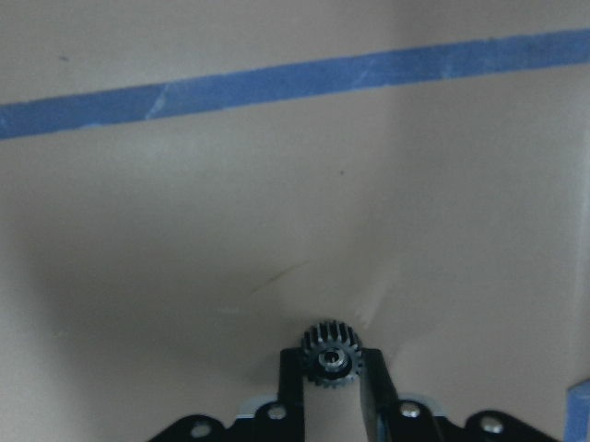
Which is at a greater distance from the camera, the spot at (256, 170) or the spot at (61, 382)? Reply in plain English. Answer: I'd go with the spot at (61, 382).
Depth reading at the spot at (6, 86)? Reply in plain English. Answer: Around 12.6cm.
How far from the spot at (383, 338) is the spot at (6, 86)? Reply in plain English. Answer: I get 14.7cm.
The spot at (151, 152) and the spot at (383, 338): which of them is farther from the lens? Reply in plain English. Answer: The spot at (383, 338) sits farther back.
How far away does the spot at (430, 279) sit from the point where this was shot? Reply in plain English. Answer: It's about 15.0cm away.
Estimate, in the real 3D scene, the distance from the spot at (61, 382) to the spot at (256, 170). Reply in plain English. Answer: Roughly 10.9cm.
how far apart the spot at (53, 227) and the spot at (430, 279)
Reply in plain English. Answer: ~12.8cm
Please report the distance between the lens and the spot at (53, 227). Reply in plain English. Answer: About 14.0cm.
